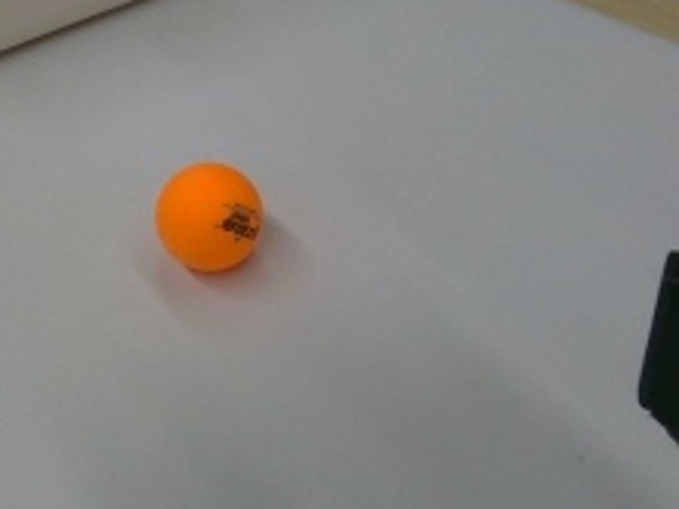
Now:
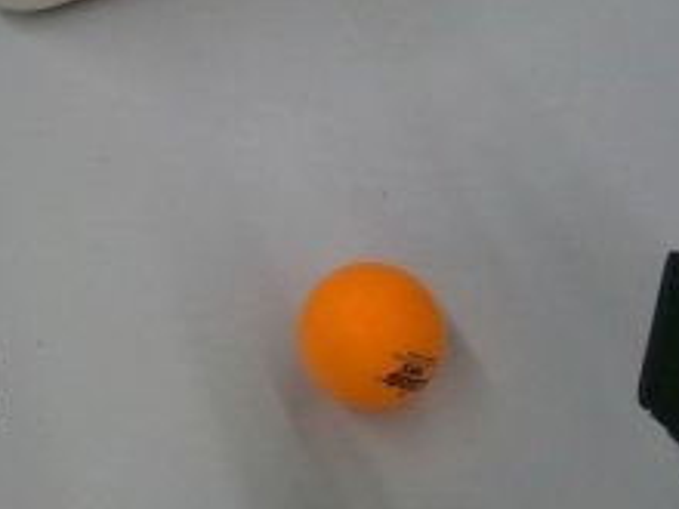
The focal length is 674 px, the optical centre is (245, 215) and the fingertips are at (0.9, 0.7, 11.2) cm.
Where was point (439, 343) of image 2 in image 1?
[259, 209]
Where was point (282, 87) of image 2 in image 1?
[120, 104]
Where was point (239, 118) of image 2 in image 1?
[89, 127]
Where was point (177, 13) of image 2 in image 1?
[29, 73]
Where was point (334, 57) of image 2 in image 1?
[158, 81]
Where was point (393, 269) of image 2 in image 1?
[216, 164]
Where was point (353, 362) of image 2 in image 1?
[195, 219]
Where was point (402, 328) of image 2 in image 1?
[226, 186]
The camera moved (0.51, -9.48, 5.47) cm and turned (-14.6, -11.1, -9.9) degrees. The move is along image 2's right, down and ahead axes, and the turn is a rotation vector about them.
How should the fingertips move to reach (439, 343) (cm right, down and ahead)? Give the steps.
In image 1: (259, 209)
Lens distortion: small
Without the rotation = (259, 209) rotated by (14.6, 11.1, 9.9) degrees = (411, 46)
Shift in y = 46 - 343 = -297 px
Pixels from centre = 46 - 215 = -169 px
Depth = (focal length * move down - pixels from centre * move ahead) / shift = (674 * (-9.48) - (-169) * 5.47) / (-297) = (-6389.52 - (-924.43)) / (-297) = -5465.09 / (-297) = 18.4 cm
Right of the camera = (x - centre x) * depth / focal length = (439 - 245) * 18.4 / 674 = 5.3 cm
Down from the camera = (y - centre y) * depth / focal length = (343 - 215) * 18.4 / 674 = 3.5 cm
From the fingertips = (right, down, depth) - fingertips = (5.3, 3.5, 18.4) - (0.9, 0.7, 11.2) = (4.4, 2.8, 7.2) cm
Would the fingertips close on that exact spot? no
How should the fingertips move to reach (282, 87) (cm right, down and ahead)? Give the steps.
In image 1: (120, 104)
Lens distortion: small
Without the rotation = (120, 104) rotated by (14.6, 11.1, 9.9) degrees = (285, -91)
Shift in y = -91 - 87 = -178 px
Pixels from centre = -91 - 215 = -306 px
Depth = (focal length * move down - pixels from centre * move ahead) / shift = (674 * (-9.48) - (-306) * 5.47) / (-178) = (-6389.52 - (-1673.82)) / (-178) = -4715.7 / (-178) = 26.5 cm
Right of the camera = (x - centre x) * depth / focal length = (282 - 245) * 26.5 / 674 = 1.5 cm
Down from the camera = (y - centre y) * depth / focal length = (87 - 215) * 26.5 / 674 = -5.0 cm
From the fingertips = (right, down, depth) - fingertips = (1.5, -5.0, 26.5) - (0.9, 0.7, 11.2) = (0.6, -5.7, 15.3) cm
Would the fingertips close on that exact spot? no
